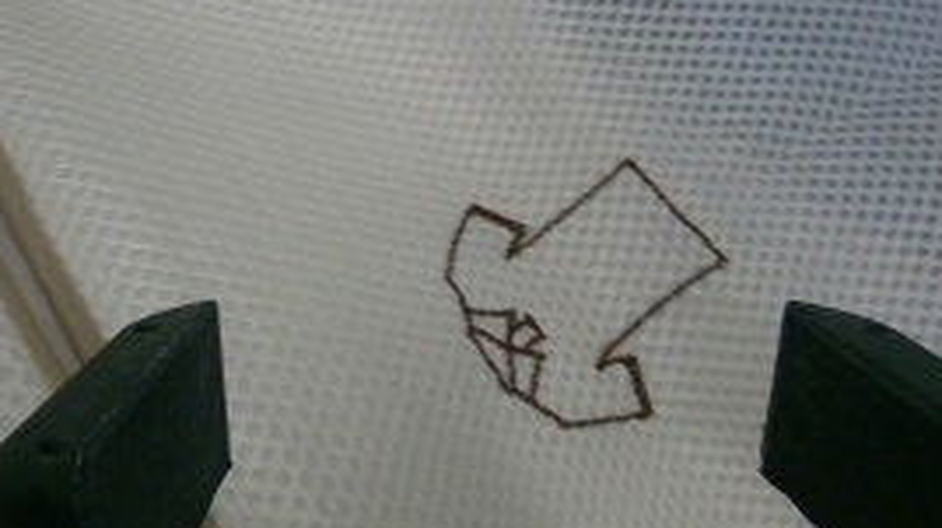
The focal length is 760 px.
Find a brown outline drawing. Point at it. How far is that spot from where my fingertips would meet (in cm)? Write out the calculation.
Where the fingertips would meet: at (493, 341), depth ≈ 11.2 cm
Brown outline drawing: at (478, 211), depth ≈ 18.2 cm
Forward = object depth - fingertip depth = 18.2 - 11.2 = 7.0 cm
Right of the fingertips ≈ 0.2 cm
Down from the fingertips ≈ -2.7 cm
Straight-line distance = √(forward² + right² + down²) = √(7.0² + 0.2² + (-2.7)²) = 7.5 cm
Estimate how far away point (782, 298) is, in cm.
18.1
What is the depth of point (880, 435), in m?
0.079
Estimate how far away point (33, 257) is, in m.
0.157
